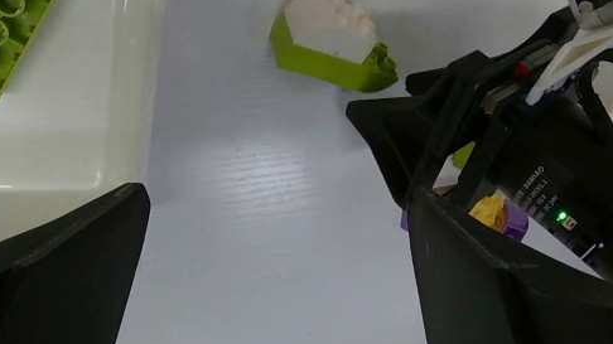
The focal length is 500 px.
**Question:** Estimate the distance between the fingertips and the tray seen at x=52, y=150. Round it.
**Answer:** 18 cm, roughly.

